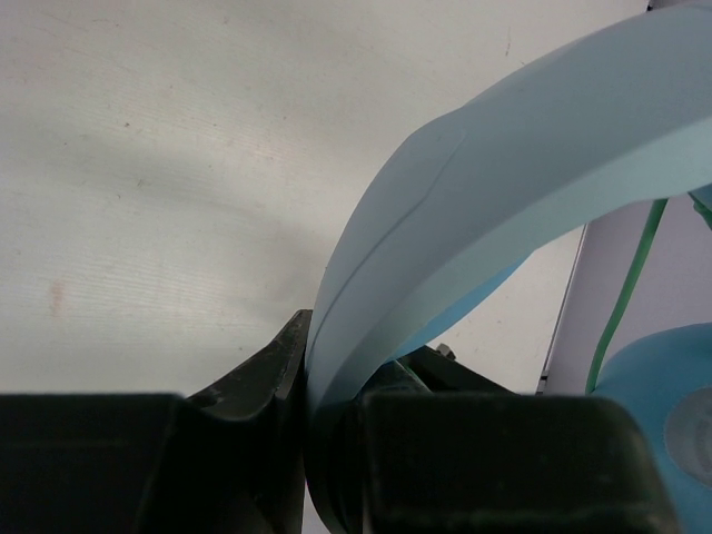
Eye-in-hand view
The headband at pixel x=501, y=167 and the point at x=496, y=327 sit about 61.4 centimetres from each other.
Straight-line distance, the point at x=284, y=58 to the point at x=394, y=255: 37.4 centimetres.
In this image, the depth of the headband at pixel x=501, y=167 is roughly 6.2 centimetres.
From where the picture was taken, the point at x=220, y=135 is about 37.4 centimetres away.
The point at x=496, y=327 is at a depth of 63.5 centimetres.
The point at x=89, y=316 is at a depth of 35.0 centimetres.
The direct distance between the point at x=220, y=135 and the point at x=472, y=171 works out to 34.9 centimetres.
